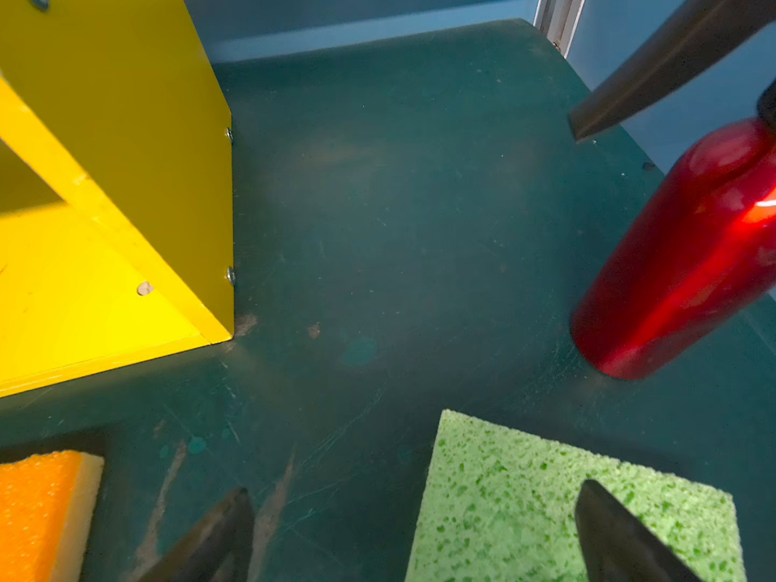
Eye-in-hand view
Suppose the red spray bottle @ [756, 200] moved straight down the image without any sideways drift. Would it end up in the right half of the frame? yes
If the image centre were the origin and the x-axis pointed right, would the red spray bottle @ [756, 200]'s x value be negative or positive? positive
